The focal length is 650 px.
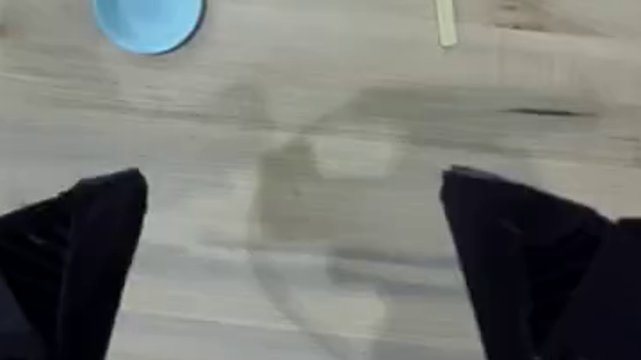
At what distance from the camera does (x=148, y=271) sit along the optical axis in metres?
0.488

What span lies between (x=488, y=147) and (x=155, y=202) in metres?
0.250

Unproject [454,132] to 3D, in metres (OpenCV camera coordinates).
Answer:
(0.099, -0.035, 0.485)

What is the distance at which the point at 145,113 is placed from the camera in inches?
18.78

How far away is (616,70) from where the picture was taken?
0.486 meters

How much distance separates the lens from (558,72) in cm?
48.5

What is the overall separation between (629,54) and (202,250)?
1.141ft

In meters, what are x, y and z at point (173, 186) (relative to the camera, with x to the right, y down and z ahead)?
(-0.110, 0.005, 0.483)

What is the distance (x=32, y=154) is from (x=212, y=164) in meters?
0.135

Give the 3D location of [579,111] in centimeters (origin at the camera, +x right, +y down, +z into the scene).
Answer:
(19.0, -5.1, 48.7)

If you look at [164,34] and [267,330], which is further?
[267,330]

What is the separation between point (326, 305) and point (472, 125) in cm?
17.2

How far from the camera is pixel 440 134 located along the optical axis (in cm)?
48.5

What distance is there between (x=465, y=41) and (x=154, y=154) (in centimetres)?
24.5

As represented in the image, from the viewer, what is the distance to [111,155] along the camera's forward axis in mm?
479

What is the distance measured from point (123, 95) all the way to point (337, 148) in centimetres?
16.4

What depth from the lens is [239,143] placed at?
482 mm

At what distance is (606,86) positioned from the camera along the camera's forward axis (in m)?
0.487

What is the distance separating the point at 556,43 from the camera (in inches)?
19.01
